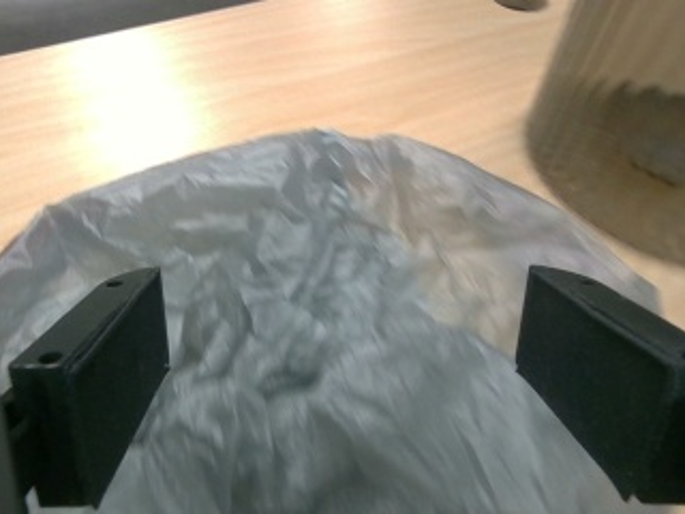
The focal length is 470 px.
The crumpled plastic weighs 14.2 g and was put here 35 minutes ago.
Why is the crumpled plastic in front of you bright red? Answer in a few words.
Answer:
It's grey, not red.
What's the range from the camera to the spot at pixel (x=512, y=330)? Roughly is fine. Spell it out.
Answer:
Two hundred nineteen millimetres.
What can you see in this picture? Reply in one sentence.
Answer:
A crumpled grey plastic bag lies on a light wood-grain surface between two black gripper jaws, with part of a rounded, brownish container at the upper right.
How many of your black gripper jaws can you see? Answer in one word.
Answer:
Two
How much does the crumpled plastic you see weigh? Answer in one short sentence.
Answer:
The crumpled plastic weighs 14.2 g.
